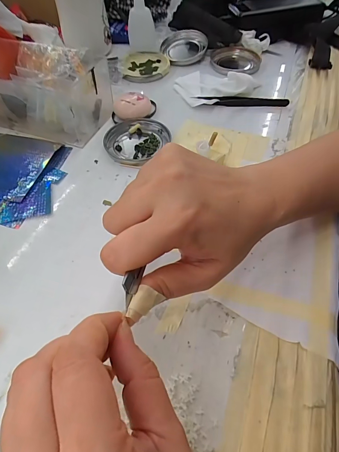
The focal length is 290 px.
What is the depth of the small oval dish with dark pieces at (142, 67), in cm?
46.2
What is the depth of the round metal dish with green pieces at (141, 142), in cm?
35.6
